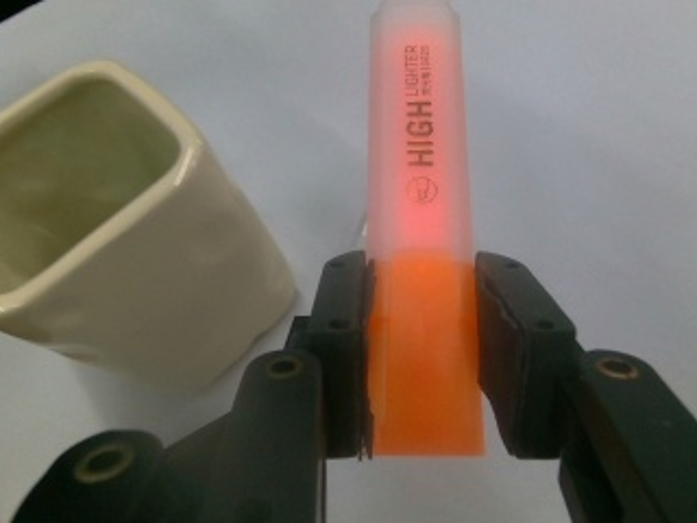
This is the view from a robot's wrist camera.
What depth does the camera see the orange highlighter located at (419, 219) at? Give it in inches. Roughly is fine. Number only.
3
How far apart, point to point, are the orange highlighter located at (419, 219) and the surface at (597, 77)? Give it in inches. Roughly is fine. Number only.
9
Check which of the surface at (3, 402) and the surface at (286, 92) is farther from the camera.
surface at (286, 92)
